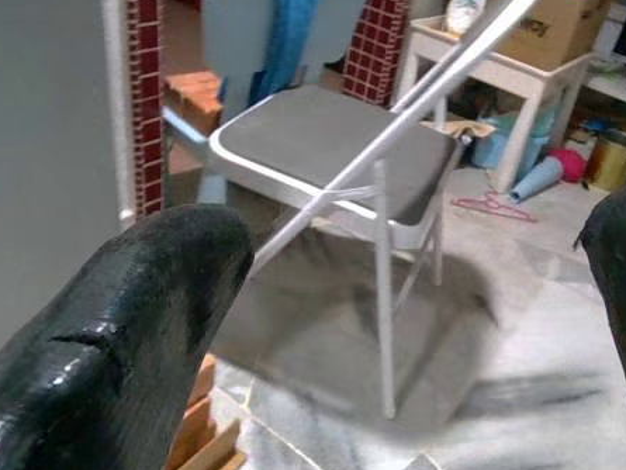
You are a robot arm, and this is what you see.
### please estimate depth for the spot at (483, 311)
A: 127 centimeters B: 68 centimeters
A

### Check whether the distance from the camera to the spot at (356, 152) is below 70 centimeters.
A: No B: Yes
A

### Tell me whether the spot at (215, 248) is closer to the camera than the spot at (473, 339).
A: No B: Yes
B

### The spot at (172, 135) is how far from the camera?
A: 258 centimeters B: 122 centimeters
B

